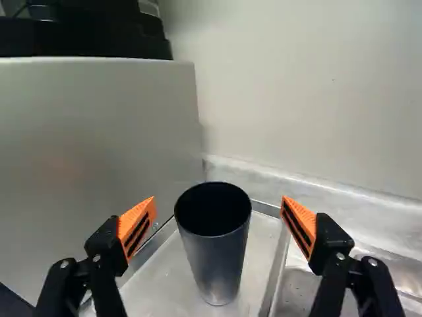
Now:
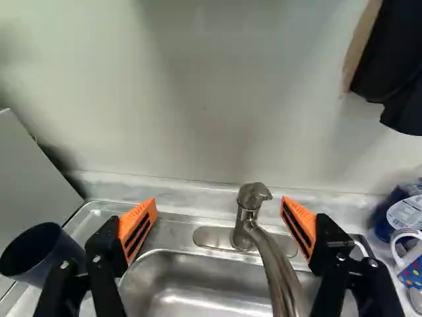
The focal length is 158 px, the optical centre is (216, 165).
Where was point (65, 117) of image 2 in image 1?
[225, 90]
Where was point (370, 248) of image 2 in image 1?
out of view
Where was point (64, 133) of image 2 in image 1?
[212, 109]
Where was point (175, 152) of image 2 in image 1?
[350, 140]
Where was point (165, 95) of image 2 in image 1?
[385, 57]
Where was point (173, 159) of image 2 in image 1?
[339, 150]
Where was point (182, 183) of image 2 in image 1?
[337, 186]
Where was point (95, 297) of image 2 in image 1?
on the gripper
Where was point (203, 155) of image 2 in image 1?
[396, 149]
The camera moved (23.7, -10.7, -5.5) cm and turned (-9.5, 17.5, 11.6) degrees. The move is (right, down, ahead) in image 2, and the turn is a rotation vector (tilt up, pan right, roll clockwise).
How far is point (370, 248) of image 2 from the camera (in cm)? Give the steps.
In image 1: out of view, so can't triangulate
Estimated depth ≈ 37.9 cm
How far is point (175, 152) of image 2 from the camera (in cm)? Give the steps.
In image 1: (350, 140)
Lens distortion: small
With the camera's turn undone = (350, 140) rotated by (9.5, -17.5, -11.6) degrees = (278, 100)
Shift in x = 278 - 175 = 103 px
Pixels from centre = 278 - 216 = 62 px
Depth = (focal length * move right - pixels from centre * move ahead) / shift = (158 * 23.7 - 62 * (-5.5)) / 103 = (3744.6 - (-341)) / 103 = 4085.6 / 103 = 39.7 cm
